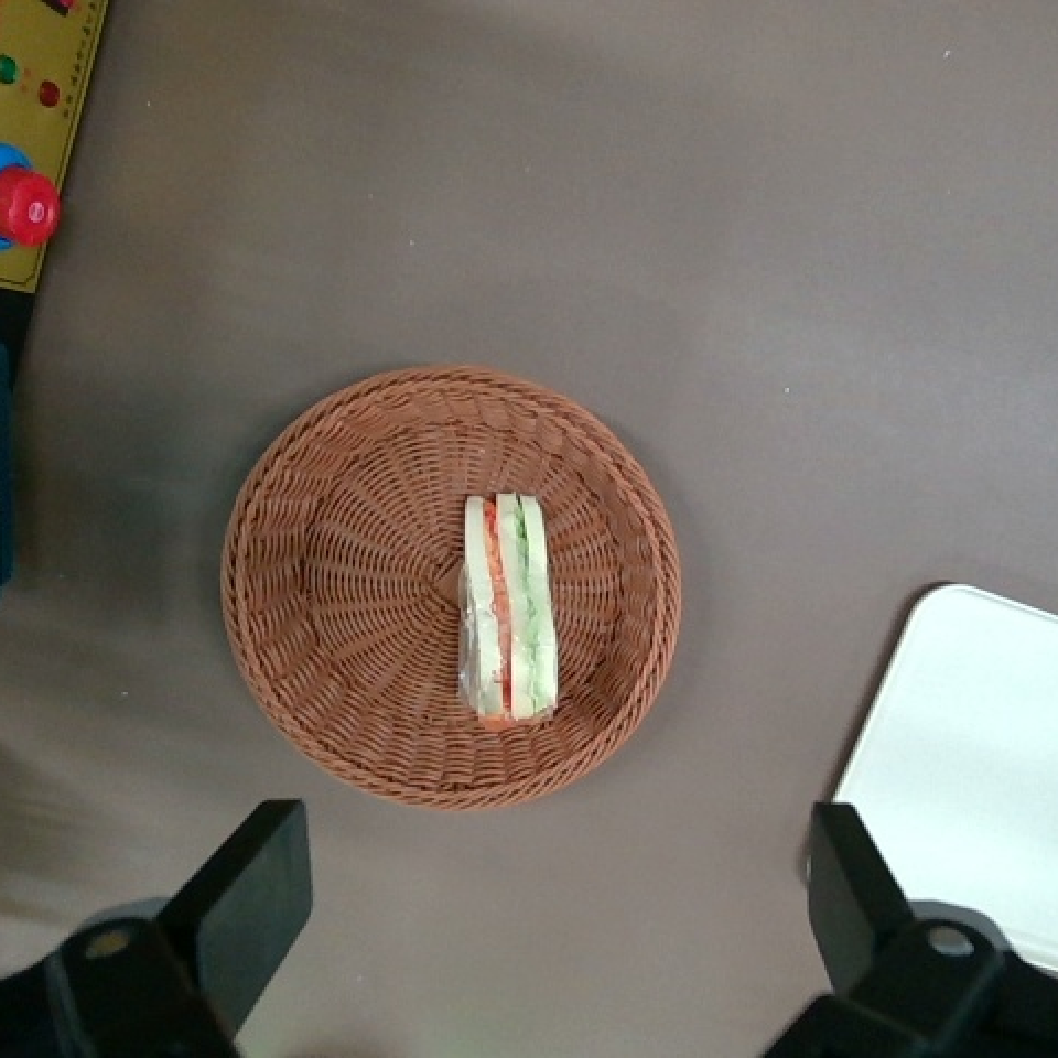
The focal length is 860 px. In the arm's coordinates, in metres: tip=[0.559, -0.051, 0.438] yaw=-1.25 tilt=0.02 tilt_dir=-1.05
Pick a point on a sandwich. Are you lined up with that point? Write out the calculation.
Sandwich: pixel (508, 660)
Where the gripper would land: (595, 517)
Offset right in the image ≈ -0.051 m
Offset up in the image ≈ -0.071 m
Image right, in the arm's axes = (cos(yaw), sin(yaw)) = (cos(-1.25), sin(-1.25)) = (0.315, -0.949)
Image up, in the arm's axes = (-sin(yaw), cos(yaw)) = (0.949, 0.315)
Move = offset right × image right + offset up × image up = -0.051 × (0.315, -0.949) + (-0.071) × (0.949, 0.315) = (-0.083, 0.026) m
Target = tip + move = (0.559, -0.051) + (-0.083, 0.026) = (0.476, -0.025) m
Distance to move = √((-0.083)² + 0.026²) = 0.087 m
Lined up (within 0.02 m)? 0.087 ≥ 0.02, so no
